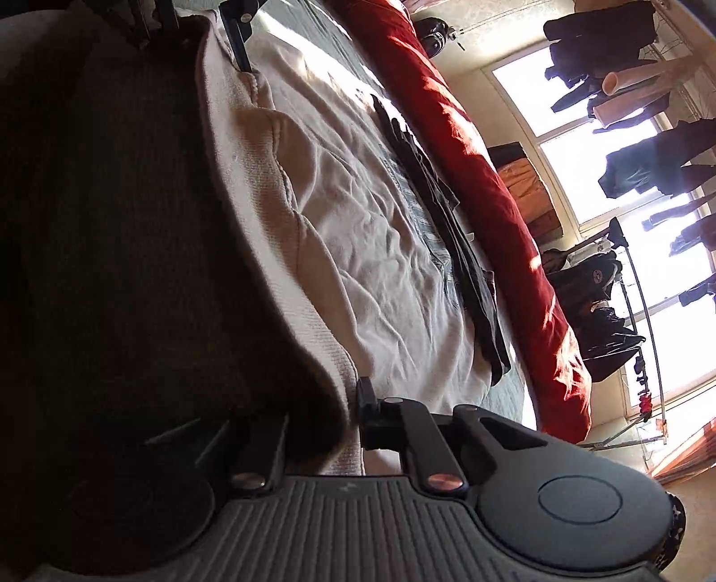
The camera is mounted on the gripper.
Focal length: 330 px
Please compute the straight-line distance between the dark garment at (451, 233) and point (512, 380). Around 13.6 inches, point to point.
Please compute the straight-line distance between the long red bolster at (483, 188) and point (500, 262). Around 7.9 inches, point to point.
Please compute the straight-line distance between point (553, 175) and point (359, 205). Around 102.8 inches, point to point.
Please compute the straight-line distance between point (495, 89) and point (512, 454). Around 119.1 inches, point to point.
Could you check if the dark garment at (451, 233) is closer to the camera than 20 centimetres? No
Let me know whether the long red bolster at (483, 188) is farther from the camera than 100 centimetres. No
